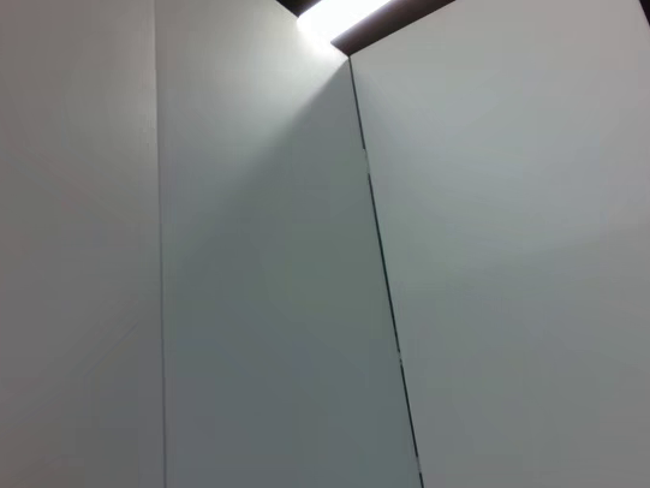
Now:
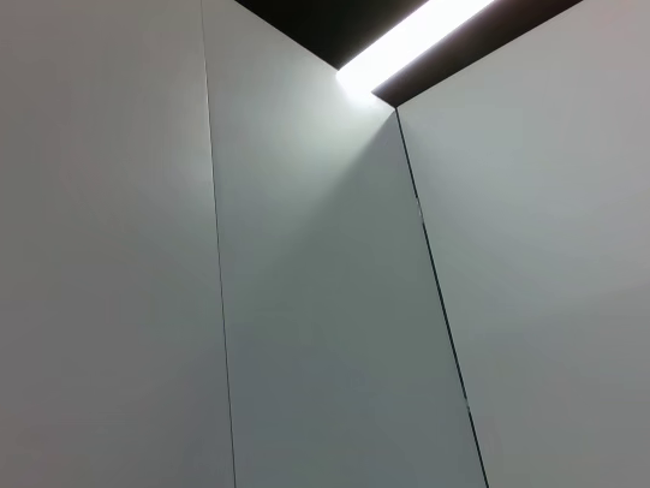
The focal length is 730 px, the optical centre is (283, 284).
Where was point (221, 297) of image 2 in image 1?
[161, 238]
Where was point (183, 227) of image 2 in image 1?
[124, 164]
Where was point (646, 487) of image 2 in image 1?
[564, 436]
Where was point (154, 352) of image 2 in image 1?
[89, 289]
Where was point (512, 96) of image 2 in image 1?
[463, 51]
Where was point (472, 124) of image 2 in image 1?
[423, 77]
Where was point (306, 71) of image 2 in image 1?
[259, 12]
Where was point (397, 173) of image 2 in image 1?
[346, 123]
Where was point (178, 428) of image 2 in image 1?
[111, 365]
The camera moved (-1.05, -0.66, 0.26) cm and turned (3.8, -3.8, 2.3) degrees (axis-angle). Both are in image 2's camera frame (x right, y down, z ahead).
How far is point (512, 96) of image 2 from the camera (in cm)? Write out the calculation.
Same point in image 1: (463, 51)
Lens distortion: small
With the camera's turn undone = (463, 51) rotated by (-3.8, 3.8, -2.3) degrees = (503, 92)
Parallax in x = 503 - 512 = -9 px, too small to triangulate
Depth by eye ≈ 105.4 cm
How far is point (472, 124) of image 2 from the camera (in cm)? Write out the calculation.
Same point in image 1: (423, 77)
Lens distortion: small
With the camera's turn undone = (423, 77) rotated by (-3.8, 3.8, -2.3) degrees = (464, 119)
Parallax in x = 464 - 472 = -8 px, too small to triangulate
Depth by eye ≈ 109.1 cm
